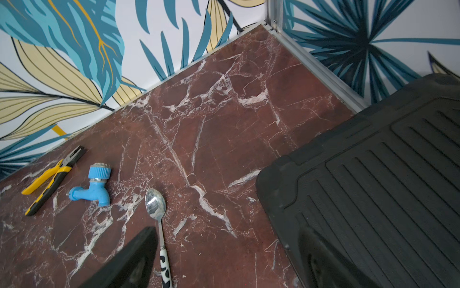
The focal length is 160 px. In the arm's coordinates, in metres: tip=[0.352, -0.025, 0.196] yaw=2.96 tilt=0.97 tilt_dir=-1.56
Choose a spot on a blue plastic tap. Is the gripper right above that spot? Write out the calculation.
Blue plastic tap: pixel (99, 169)
Spot straight below the gripper: (258, 233)
Offset right in the image ≈ -0.316 m
Offset up in the image ≈ 0.108 m
Image right, in the arm's axes = (cos(yaw), sin(yaw)) = (cos(2.96), sin(2.96)) = (-0.984, 0.181)
Image up, in the arm's axes = (-sin(yaw), cos(yaw)) = (-0.181, -0.984)
Move = offset right * image right + offset up * image up = -0.316 * (-0.984, 0.181) + 0.108 * (-0.181, -0.984) = (0.291, -0.163) m
Goal = tip + move = (0.352, -0.025) + (0.291, -0.163) = (0.643, -0.188) m
Length of the move = sqrt(0.291^2 + (-0.163)^2) = 0.334 m
Lined up (within 0.02 m)? 0.334 >= 0.02, so no
